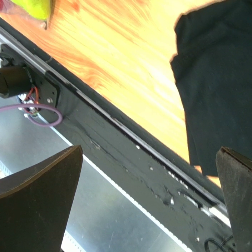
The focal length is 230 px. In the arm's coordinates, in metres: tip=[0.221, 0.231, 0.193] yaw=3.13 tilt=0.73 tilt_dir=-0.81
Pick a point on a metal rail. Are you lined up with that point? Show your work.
Metal rail: at (115, 123)
Spot straight below the gripper: (221, 92)
Error right in the image ≈ -0.193 m
Error up in the image ≈ -0.088 m
Image right, in the arm's axes = (cos(yaw), sin(yaw)) = (cos(3.13), sin(3.13)) = (-1.000, 0.012)
Image up, in the arm's axes = (-sin(yaw), cos(yaw)) = (-0.012, -1.000)
Move = error right × image right + error up × image up = -0.193 × (-1.000, 0.012) + (-0.088) × (-0.012, -1.000) = (0.194, 0.086) m
Goal = tip + move = (0.221, 0.231) + (0.194, 0.086) = (0.415, 0.317) m
Length of the move = √(0.194² + 0.086²) = 0.212 m
Lined up (within 0.02 m)? 0.212 ≥ 0.02, so no
